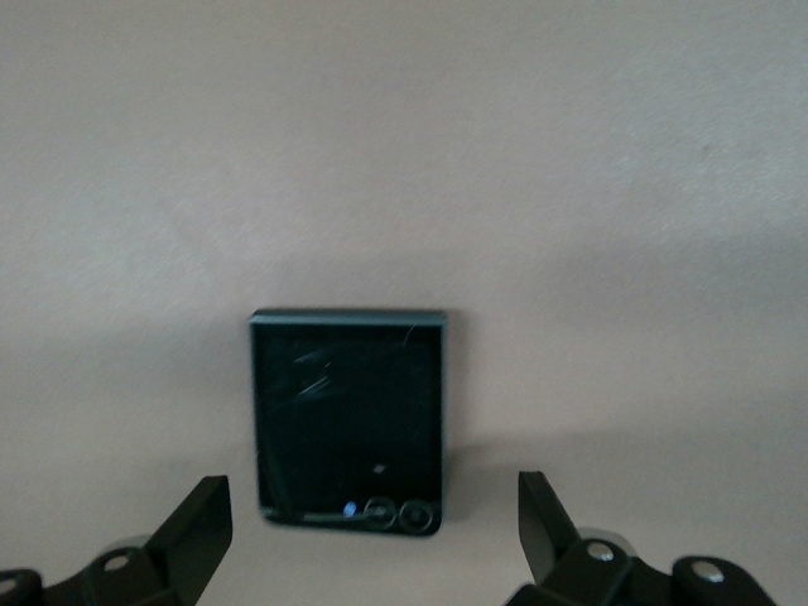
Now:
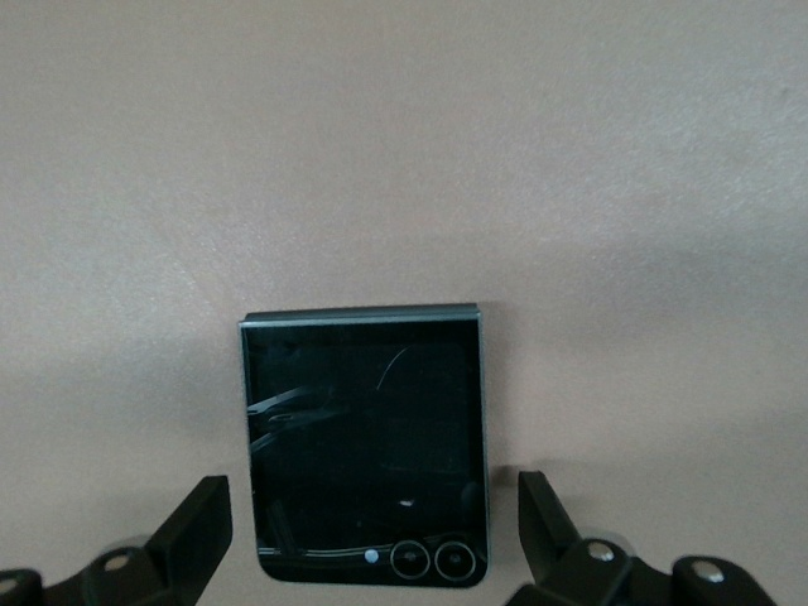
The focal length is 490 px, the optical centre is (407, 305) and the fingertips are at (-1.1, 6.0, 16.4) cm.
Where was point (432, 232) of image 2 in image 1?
[411, 249]
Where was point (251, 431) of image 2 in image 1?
[257, 406]
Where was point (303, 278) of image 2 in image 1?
[304, 280]
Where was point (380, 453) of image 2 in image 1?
[359, 428]
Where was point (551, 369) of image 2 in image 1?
[504, 365]
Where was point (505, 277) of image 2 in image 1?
[469, 289]
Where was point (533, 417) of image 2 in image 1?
[488, 403]
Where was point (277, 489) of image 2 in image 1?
[276, 454]
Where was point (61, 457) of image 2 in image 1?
[96, 421]
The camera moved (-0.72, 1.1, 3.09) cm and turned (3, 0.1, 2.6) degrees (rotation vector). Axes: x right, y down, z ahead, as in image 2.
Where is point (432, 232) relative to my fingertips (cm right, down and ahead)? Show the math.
Same point in image 1: (411, 249)
Lens distortion: small
With the camera's turn undone = (411, 249) rotated by (-3, -0.1, -2.6) degrees = (408, 275)
Shift in y = 275 - 232 = 43 px
Pixels from centre = 275 - 305 = -30 px
Depth = (focal length * move down - pixels from centre * move ahead) / shift = (490 * 1.1 - (-30) * 3.09) / 43 = (539 - (-92.7)) / 43 = 631.7 / 43 = 14.7 cm
Right of the camera = (x - centre x) * depth / focal length = (432 - 407) * 14.7 / 490 = 0.8 cm
Down from the camera = (y - centre y) * depth / focal length = (232 - 305) * 14.7 / 490 = -2.2 cm
Offset = (right, down, depth) - fingertips = (0.8, -2.2, 14.7) - (-1.1, 6.0, 16.4) = (1.9, -8.2, -1.7) cm
Would the fingertips close on that exact spot? no
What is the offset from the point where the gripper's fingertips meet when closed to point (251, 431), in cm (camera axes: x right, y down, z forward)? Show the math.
Same point in image 1: (257, 406)
Lens distortion: small
With the camera's turn undone = (257, 406) rotated by (-3, -0.1, -2.6) degrees = (260, 440)
Shift in x = 260 - 251 = 9 px, too small to triangulate
Estimated depth ≈ 14.4 cm
Right of the camera = (x - centre x) * depth / focal length = (251 - 407) * 14.4 / 490 = -4.6 cm
Down from the camera = (y - centre y) * depth / focal length = (431 - 305) * 14.4 / 490 = 3.7 cm
Offset = (right, down, depth) - fingertips = (-4.6, 3.7, 14.4) - (-1.1, 6.0, 16.4) = (-3.5, -2.3, -2.0) cm
Would the fingertips close on that exact spot? no
